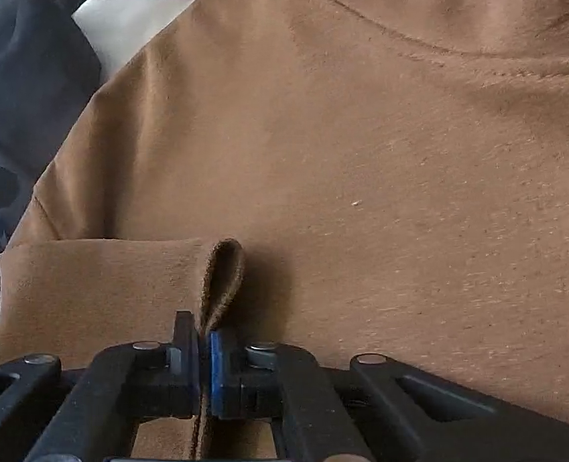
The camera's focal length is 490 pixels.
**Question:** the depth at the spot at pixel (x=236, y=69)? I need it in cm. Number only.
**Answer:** 18.7

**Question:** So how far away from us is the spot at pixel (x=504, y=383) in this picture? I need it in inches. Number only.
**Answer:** 3.6

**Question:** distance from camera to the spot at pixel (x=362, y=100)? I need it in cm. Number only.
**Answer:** 13.7

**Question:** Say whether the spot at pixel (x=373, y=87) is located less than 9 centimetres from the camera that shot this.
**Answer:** no

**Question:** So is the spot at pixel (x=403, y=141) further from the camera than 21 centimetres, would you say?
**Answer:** no

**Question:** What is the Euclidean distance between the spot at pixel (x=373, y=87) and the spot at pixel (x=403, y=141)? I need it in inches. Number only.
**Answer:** 0.8

